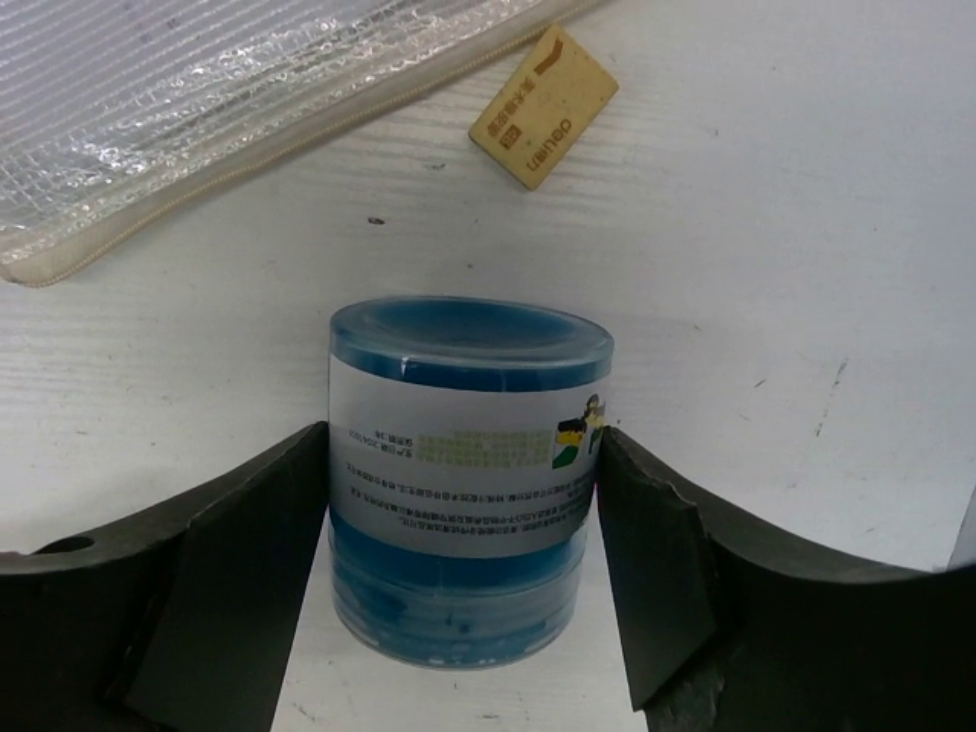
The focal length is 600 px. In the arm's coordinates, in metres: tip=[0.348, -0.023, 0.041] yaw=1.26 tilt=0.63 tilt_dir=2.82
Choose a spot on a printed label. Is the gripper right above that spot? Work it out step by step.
Printed label: at (438, 471)
Going straight down, the gripper lands at: (463, 441)
Offset right in the image ≈ -0.003 m
Offset up in the image ≈ 0.007 m, after correcting for the viewing angle (in raw pixels, the point is below the landing spot)
Image right, in the arm's axes = (cos(yaw), sin(yaw)) = (cos(1.26), sin(1.26)) = (0.306, 0.952)
Image up, in the arm's axes = (-sin(yaw), cos(yaw)) = (-0.952, 0.306)
Move = offset right * image right + offset up * image up = -0.003 * (0.306, 0.952) + 0.007 * (-0.952, 0.306) = (-0.008, -0.001) m
Target = tip + move = (0.348, -0.023) + (-0.008, -0.001) = (0.340, -0.024) m
Length of the move = sqrt((-0.008)^2 + (-0.001)^2) = 0.008 m
Lined up (within 0.02 m)? 0.008 < 0.02, so yes
